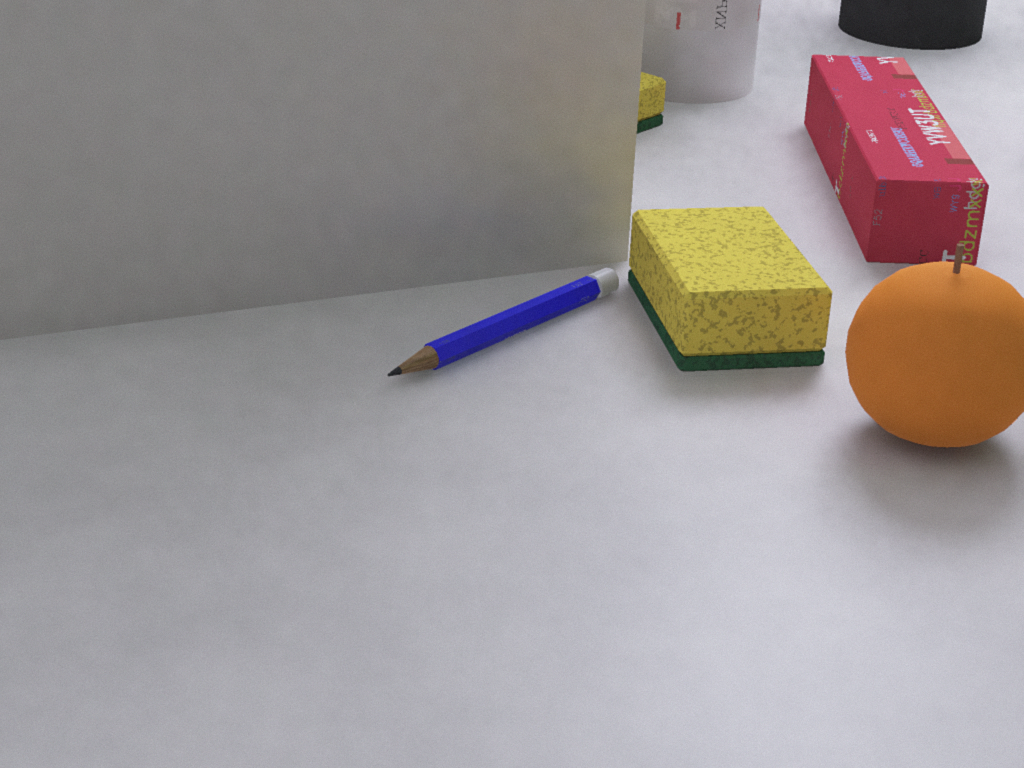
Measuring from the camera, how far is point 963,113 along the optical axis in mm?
997

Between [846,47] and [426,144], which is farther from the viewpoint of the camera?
[846,47]

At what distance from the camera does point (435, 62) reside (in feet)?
2.356

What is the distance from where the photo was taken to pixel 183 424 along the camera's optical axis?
0.643 m

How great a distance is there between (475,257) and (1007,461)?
0.237m

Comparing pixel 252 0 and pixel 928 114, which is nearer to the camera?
pixel 252 0

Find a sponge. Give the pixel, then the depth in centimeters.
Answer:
(728, 289), 68.6 centimeters

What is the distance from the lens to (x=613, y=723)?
19.62 inches

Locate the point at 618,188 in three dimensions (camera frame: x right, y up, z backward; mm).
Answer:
(45, 82, -774)

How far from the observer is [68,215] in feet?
2.256

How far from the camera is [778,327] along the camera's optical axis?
27.28 inches

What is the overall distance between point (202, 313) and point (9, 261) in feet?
0.257

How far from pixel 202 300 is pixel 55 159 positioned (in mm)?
82

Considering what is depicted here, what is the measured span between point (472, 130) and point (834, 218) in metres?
0.199

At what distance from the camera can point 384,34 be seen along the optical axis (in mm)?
705

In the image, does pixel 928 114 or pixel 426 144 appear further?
pixel 928 114

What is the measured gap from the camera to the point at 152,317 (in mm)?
718

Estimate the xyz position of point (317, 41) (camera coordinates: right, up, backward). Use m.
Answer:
(-0.073, 0.129, -0.696)
